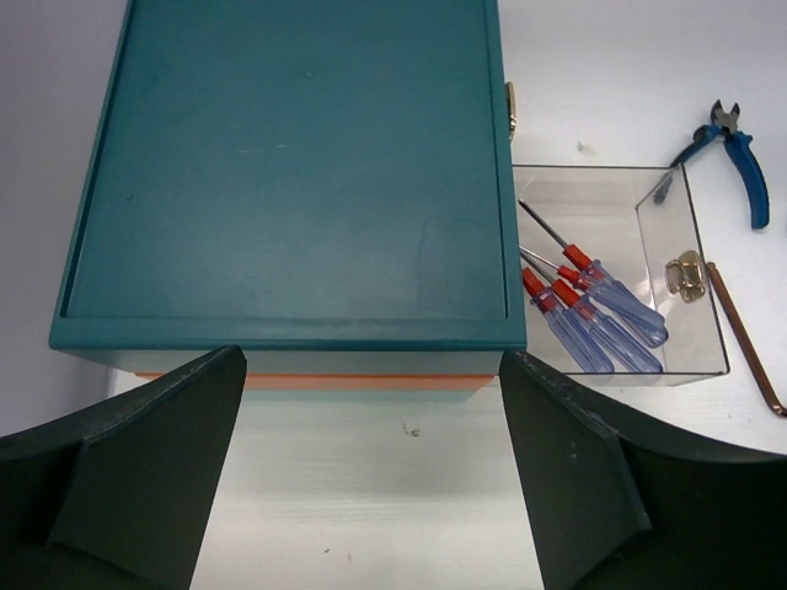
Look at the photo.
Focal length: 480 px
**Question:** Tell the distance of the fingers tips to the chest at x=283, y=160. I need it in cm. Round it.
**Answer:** 15 cm

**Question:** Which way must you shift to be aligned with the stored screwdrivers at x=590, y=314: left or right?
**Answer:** right

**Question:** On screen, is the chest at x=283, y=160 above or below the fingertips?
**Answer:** above

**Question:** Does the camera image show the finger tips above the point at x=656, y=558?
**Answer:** yes

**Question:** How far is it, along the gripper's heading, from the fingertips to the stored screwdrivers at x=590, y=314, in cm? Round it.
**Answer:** 14 cm

